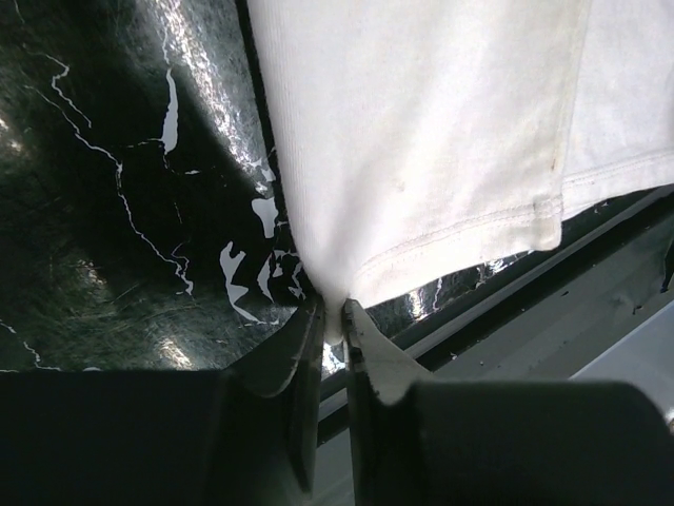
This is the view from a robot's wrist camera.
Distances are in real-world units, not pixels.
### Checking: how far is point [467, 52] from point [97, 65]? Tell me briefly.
It's about 10.0 cm.

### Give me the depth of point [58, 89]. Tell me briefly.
It's 8.6 cm away.

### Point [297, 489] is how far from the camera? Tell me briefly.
That's 7.7 cm.

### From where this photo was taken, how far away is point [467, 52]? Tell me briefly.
Its depth is about 12.3 cm.

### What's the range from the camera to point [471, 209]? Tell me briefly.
About 15.3 cm from the camera.

